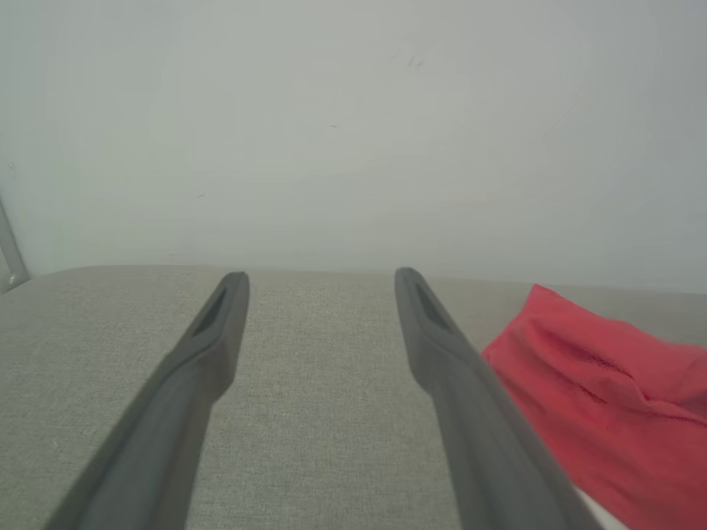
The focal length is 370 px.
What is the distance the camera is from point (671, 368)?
18.5 centimetres

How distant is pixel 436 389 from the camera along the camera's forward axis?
0.08 m

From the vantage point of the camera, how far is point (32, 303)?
1.223 ft

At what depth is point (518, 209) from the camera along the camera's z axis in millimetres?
608

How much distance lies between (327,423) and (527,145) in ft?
1.66

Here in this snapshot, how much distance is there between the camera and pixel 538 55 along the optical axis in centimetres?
51.2

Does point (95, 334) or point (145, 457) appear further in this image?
point (95, 334)

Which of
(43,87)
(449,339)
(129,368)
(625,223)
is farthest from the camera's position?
(625,223)

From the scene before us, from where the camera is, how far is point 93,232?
606 millimetres

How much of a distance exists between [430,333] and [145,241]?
0.65 meters

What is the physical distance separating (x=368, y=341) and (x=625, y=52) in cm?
55.4

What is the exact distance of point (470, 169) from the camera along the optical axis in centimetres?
57.7

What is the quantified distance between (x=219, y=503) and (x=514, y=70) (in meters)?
0.60

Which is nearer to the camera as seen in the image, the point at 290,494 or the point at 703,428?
the point at 703,428

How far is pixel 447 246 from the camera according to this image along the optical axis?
63.1cm

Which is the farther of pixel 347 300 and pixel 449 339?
pixel 347 300

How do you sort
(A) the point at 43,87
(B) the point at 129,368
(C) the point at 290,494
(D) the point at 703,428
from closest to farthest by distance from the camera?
(D) the point at 703,428
(C) the point at 290,494
(B) the point at 129,368
(A) the point at 43,87

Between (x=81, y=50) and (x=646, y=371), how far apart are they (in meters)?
0.69

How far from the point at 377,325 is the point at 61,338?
288mm

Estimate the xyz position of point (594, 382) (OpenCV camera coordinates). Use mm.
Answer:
(125, 61, 196)

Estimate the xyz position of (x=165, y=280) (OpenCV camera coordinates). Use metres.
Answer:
(-0.221, 0.019, 0.429)

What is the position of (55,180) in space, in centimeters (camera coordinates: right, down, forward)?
(-47.5, -13.4, 56.2)

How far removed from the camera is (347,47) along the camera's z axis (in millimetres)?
499
